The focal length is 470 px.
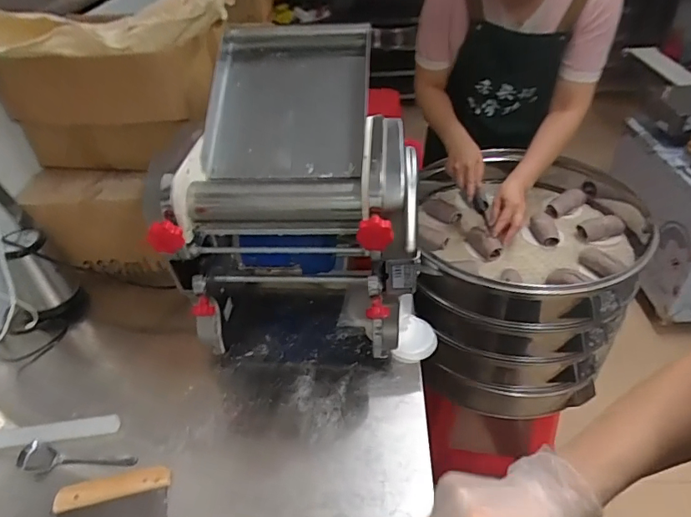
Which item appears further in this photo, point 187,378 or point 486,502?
point 187,378

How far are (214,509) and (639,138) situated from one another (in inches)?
72.01

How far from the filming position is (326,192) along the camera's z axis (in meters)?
0.628

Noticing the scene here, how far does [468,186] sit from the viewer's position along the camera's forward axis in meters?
1.011

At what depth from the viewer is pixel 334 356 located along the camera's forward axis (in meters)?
0.826

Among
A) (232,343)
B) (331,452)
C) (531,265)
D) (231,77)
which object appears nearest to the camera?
(331,452)

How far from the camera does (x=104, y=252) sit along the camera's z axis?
37.81 inches

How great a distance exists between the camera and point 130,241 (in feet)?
3.012

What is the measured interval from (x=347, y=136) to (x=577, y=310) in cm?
53.4

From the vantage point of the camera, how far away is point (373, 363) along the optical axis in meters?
0.805

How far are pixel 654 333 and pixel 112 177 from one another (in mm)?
1791

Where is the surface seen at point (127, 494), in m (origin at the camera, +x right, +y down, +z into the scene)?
(-0.297, 0.321, 0.640)

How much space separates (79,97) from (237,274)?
435 millimetres

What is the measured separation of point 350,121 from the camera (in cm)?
90.3

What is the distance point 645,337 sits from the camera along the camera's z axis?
167.7 centimetres

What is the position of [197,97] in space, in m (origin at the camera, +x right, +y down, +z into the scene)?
(-0.261, -0.285, 0.829)

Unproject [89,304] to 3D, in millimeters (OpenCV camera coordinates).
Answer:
(-548, 99, 1007)

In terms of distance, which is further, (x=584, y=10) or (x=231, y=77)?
(x=584, y=10)

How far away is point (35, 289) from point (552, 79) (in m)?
1.137

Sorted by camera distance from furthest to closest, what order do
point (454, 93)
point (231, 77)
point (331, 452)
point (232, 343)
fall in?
point (454, 93), point (232, 343), point (231, 77), point (331, 452)

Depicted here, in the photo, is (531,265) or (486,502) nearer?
(486,502)

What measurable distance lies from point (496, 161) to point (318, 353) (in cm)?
69.1

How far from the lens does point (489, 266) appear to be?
968mm
